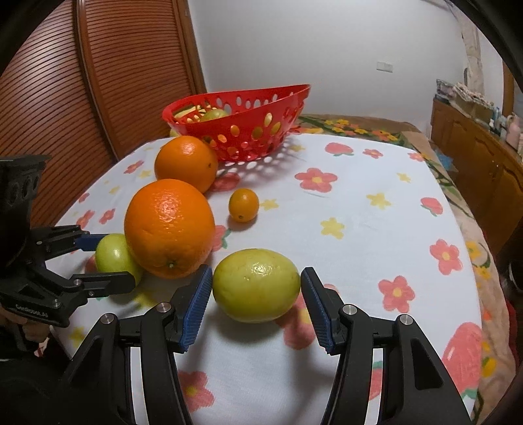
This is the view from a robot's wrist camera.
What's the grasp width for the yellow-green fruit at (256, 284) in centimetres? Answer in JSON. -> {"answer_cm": 5.1}
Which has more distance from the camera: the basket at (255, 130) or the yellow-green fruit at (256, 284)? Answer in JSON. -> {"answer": "basket"}
